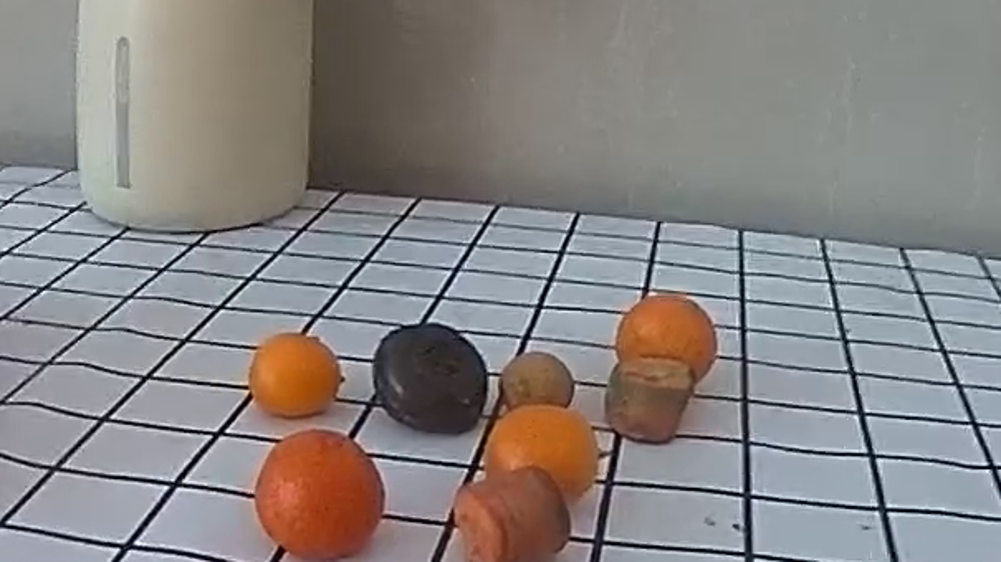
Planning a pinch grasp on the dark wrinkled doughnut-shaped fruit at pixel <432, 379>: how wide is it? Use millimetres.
41 mm
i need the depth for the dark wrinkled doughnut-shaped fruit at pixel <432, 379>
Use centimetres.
43 cm
